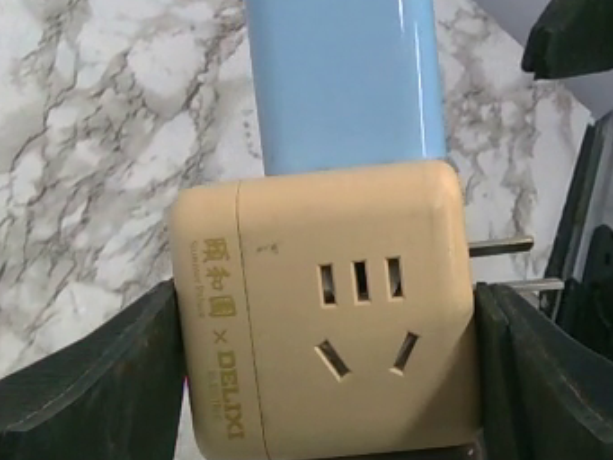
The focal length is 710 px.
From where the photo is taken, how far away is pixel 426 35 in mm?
149

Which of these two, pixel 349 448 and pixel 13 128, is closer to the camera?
pixel 349 448

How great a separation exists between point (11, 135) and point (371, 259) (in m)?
0.325

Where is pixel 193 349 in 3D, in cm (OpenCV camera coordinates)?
(-2.1, 2.3, 13.6)

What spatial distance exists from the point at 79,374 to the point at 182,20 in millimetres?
449

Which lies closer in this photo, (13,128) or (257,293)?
(257,293)

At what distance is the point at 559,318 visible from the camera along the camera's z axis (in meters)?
0.570

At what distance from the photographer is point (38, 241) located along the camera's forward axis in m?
0.379

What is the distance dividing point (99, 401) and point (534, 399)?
0.201ft

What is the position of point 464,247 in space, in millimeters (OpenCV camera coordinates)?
(30, 3, 132)

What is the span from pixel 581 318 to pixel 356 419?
1.609 ft

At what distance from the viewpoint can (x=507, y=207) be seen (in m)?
0.607

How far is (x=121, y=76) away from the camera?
45.8 cm

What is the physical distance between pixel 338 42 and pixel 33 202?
284mm

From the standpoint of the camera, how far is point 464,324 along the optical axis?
131 mm

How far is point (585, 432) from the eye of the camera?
0.079 m

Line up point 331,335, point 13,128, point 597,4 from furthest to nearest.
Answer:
point 13,128
point 597,4
point 331,335

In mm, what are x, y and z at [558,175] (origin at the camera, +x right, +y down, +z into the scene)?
(249, -54, 676)

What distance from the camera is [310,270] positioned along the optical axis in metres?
0.132

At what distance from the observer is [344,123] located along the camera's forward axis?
0.148m

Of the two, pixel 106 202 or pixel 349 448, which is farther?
pixel 106 202

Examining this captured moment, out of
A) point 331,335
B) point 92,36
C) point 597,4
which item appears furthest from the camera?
point 92,36

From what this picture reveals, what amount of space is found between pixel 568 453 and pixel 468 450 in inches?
2.18
